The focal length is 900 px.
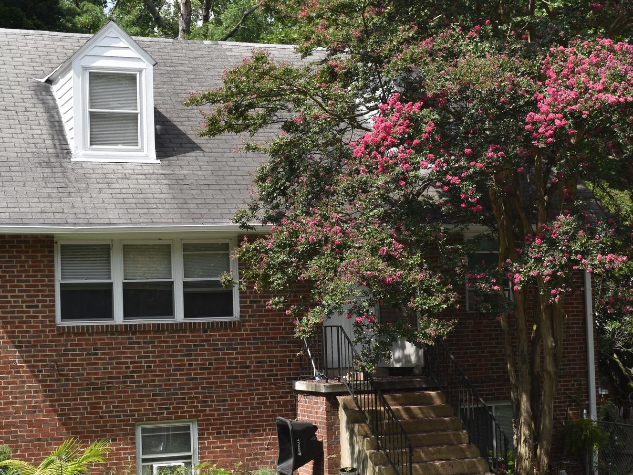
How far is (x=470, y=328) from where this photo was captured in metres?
15.5

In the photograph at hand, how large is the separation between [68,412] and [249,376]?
8.98 feet

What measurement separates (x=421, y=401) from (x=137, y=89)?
6.80 meters

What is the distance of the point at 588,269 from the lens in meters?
10.6

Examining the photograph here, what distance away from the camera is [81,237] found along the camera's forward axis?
44.6ft

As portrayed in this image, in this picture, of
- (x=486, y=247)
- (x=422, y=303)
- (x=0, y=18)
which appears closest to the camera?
(x=422, y=303)

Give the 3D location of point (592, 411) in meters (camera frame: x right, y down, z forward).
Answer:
(4.95, 3.13, 16.04)

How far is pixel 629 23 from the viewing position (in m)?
13.0

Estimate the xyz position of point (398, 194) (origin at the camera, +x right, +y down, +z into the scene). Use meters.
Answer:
(1.12, -0.58, 12.27)

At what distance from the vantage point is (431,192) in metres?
14.4

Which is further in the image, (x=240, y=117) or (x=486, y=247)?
(x=486, y=247)

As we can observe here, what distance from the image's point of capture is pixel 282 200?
43.9 feet

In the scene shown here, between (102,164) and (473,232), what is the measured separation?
622 centimetres

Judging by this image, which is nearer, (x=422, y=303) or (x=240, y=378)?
(x=422, y=303)

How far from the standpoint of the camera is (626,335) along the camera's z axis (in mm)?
19670

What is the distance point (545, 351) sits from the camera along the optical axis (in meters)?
13.8

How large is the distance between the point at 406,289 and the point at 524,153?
2.36m

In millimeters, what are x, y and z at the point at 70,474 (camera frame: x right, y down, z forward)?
(-2605, 2507, 9615)

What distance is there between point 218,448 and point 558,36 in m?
7.83

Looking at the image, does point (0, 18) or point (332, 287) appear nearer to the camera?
point (332, 287)

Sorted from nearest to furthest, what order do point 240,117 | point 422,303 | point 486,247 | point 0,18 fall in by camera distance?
point 422,303, point 240,117, point 486,247, point 0,18

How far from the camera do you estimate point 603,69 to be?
1039 cm

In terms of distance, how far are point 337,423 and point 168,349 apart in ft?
9.18
